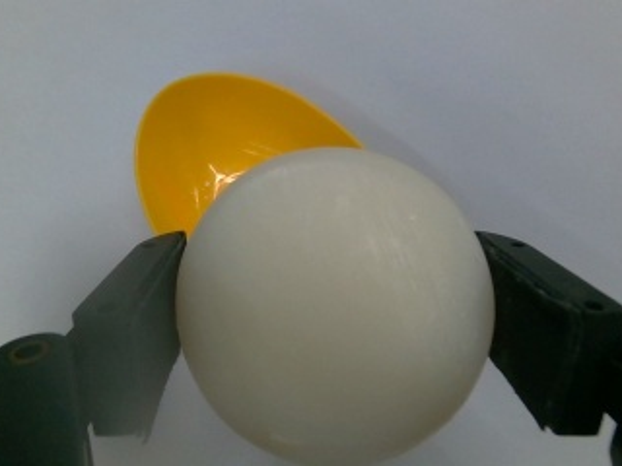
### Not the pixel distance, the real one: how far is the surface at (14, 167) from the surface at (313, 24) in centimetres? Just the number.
17.2

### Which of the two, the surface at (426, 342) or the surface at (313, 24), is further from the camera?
surface at (313, 24)

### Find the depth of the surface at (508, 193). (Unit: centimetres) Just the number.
20.2

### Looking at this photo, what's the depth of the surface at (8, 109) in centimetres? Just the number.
21.4

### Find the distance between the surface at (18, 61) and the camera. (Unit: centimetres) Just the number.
22.1

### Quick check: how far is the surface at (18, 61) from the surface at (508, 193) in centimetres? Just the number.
26.3

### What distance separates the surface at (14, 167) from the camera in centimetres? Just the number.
20.6

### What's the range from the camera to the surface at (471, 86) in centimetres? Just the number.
21.6

